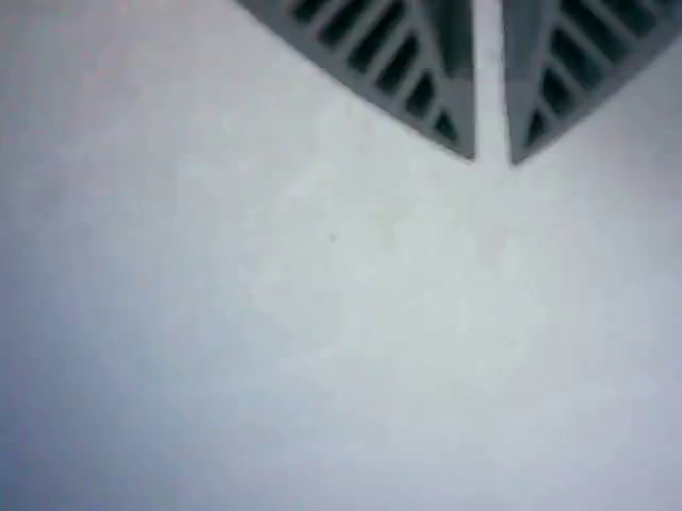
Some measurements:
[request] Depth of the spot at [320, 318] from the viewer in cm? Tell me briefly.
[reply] Roughly 19.0 centimeters.
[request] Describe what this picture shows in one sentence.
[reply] Two pointed, ribbed gripper fingers reach in from the top edge over a plain, pale, slightly blurry surface.
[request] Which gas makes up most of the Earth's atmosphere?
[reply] Nitrogen
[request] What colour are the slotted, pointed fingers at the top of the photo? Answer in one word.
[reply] Grey
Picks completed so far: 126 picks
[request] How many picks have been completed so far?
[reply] 126 picks have been completed so far.
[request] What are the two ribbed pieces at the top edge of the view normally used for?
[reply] Gripping and holding objects
